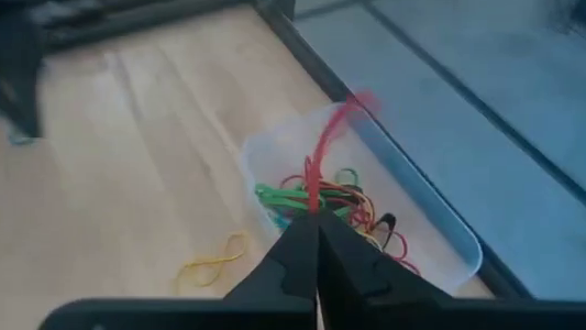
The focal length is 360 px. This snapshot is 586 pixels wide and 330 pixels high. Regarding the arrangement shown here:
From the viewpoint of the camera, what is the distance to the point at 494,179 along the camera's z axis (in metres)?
1.458

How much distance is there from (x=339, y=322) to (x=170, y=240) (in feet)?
1.041

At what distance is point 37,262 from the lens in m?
0.324

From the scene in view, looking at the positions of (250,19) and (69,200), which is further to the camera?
(250,19)

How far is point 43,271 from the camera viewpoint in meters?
0.320

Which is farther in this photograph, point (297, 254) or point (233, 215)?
point (233, 215)

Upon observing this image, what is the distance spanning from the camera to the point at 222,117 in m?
0.461

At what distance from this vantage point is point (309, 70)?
534 millimetres

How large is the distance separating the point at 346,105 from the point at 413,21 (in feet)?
6.048

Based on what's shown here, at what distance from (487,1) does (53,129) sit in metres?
2.576

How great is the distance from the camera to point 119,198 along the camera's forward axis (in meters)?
0.374

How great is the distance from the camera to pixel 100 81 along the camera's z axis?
0.469 meters

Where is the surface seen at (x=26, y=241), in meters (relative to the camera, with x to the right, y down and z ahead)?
(-0.261, 0.075, 0.333)

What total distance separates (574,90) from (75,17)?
223.4cm

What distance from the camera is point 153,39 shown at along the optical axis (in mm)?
535

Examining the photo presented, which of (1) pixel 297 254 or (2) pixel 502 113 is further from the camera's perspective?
(2) pixel 502 113

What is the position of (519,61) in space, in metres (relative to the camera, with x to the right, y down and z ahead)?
(1.209, -0.554, 1.981)

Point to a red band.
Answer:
[313,182]
